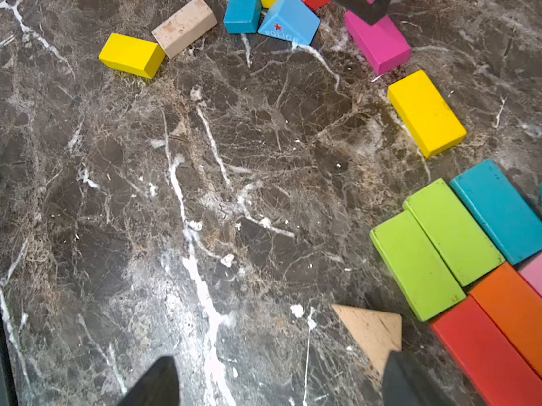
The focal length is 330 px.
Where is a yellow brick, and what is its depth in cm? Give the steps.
Position in the image: (437, 130)
Endpoints: (404, 77), (447, 147)
Size in pixels = √((447 − 404)² + (147 − 77)²) = 82 px
Physical size ≈ 6.0 cm
Distance from the camera = focal length × physical size ÷ size in pixels = 330 × 6.0 ÷ 82 = 24.1 cm
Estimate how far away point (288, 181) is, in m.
0.26
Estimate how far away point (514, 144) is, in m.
0.24
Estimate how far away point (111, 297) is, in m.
0.26
